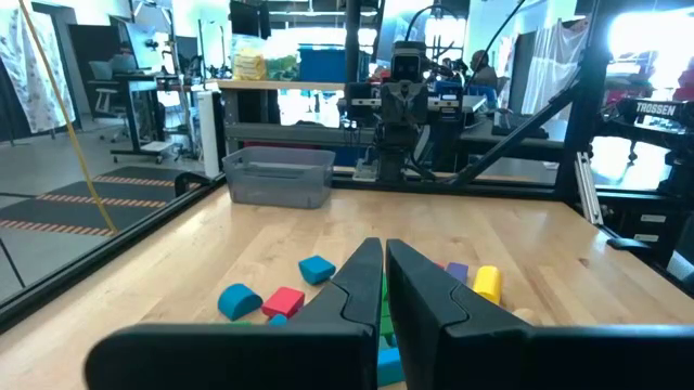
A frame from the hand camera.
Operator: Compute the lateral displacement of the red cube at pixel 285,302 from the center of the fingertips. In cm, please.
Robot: Should be 8 centimeters to the left.
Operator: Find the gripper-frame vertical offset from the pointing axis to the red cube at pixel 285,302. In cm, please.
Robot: The up/down offset of the red cube at pixel 285,302 from the tool axis, in gripper coordinates, is 16 centimeters down.
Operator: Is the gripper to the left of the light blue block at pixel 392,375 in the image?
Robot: yes
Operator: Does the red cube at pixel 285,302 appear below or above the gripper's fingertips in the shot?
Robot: In the shot, the red cube at pixel 285,302 is below the gripper's fingertips.
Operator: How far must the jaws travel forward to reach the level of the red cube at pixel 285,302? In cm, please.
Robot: 20 centimeters in the pointing direction.
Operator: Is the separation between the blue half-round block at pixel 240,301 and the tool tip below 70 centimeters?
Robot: yes
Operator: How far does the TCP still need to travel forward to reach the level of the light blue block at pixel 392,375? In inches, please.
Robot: 5 inches or so.
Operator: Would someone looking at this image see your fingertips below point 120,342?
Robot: No.
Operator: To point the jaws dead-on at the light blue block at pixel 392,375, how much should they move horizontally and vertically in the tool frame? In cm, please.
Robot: Move the gripper 2 centimeters to the right and 18 centimeters down.
